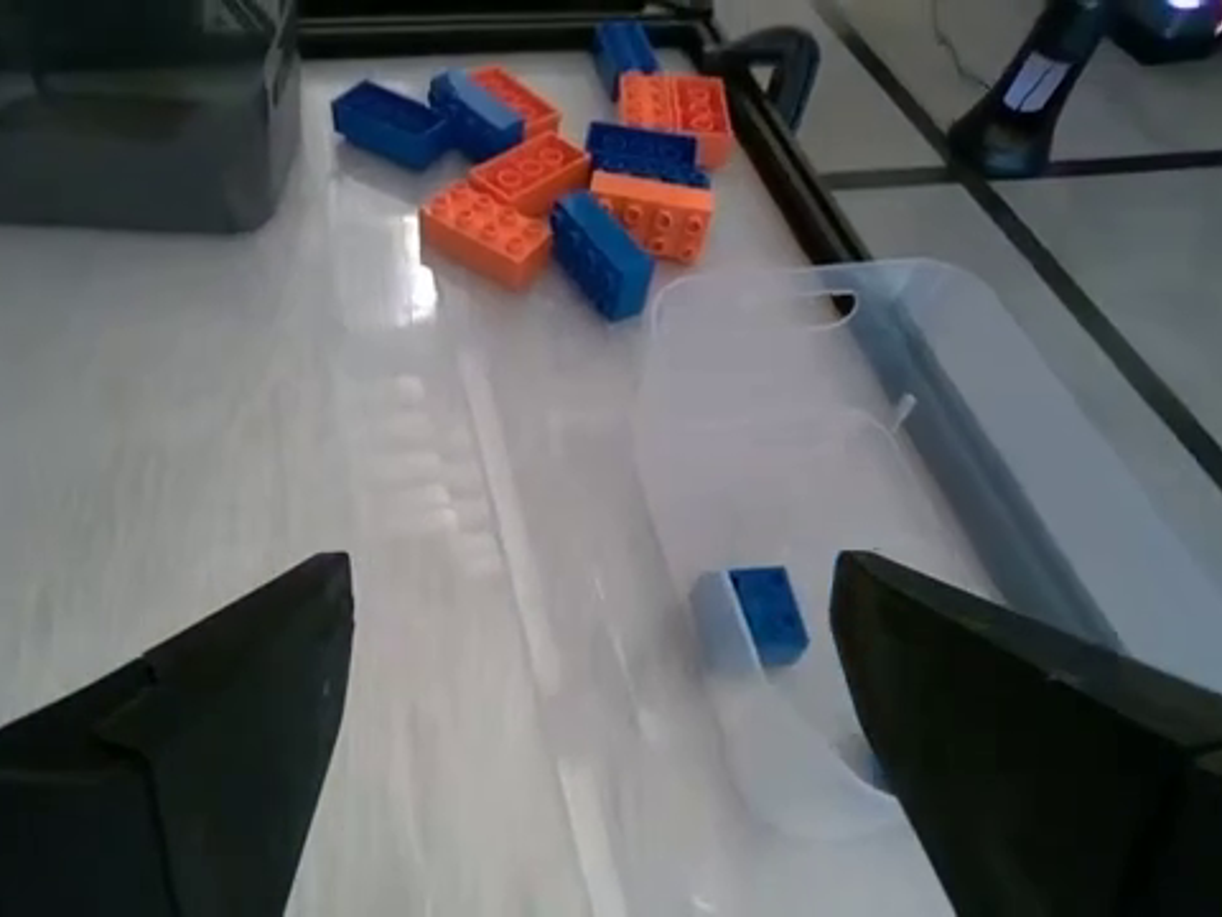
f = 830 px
Q1. Is the orange block at (x=497, y=240) narrow enough to fit in the gripper, which opens to 0.07 m?
A1. yes

Q2. Is the blue block at (x=385, y=123) narrow enough to fit between gripper fingers opened all the way to 0.02 m?
A2. no

Q3. The camera is staying still. Which way should the blue block at (x=385, y=123) move so it's centred from side to side in the photo?
A3. right

Q4. how far and which way, in camera directions (left/right, up/down, forward/back), is the blue block at (x=385, y=123) from the small blue brick at (x=487, y=126)? Roughly is fine.
A4. 0.06 m to the left, 0.01 m up, 0.01 m forward

